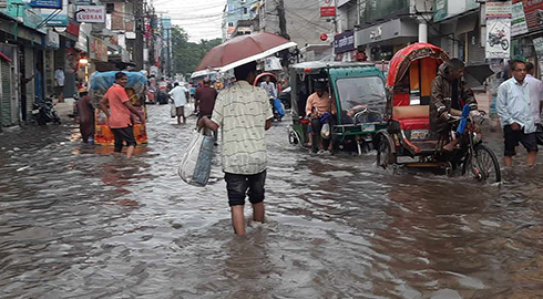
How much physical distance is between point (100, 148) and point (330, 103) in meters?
5.24

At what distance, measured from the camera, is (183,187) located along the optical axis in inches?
411

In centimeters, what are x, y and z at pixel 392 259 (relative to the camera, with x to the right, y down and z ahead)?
(99, 90, 604)

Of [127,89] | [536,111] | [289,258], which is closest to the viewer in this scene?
[289,258]

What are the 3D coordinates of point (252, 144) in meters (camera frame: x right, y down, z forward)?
(-0.18, -0.05, 6.87)

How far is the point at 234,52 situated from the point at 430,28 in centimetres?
2659

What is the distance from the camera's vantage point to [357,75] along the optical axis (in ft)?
50.3

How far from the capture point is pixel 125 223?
7761 millimetres

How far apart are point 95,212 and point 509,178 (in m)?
5.71

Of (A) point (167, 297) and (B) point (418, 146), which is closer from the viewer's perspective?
(A) point (167, 297)

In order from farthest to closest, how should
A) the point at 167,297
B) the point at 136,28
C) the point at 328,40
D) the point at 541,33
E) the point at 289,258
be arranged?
the point at 328,40, the point at 136,28, the point at 541,33, the point at 289,258, the point at 167,297

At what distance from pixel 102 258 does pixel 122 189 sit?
405cm

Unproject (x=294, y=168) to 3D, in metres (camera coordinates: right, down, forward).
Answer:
(0.40, 0.34, 12.86)

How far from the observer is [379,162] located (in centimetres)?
1257

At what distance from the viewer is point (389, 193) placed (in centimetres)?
967

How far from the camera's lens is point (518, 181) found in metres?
10.2

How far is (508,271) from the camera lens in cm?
551

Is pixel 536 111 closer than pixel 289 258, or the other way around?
pixel 289 258

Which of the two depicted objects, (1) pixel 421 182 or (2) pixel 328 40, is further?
(2) pixel 328 40

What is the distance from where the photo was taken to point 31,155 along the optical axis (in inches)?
603

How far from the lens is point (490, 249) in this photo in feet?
20.5

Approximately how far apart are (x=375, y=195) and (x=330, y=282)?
13.9 feet

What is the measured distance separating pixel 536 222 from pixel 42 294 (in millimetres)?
4818
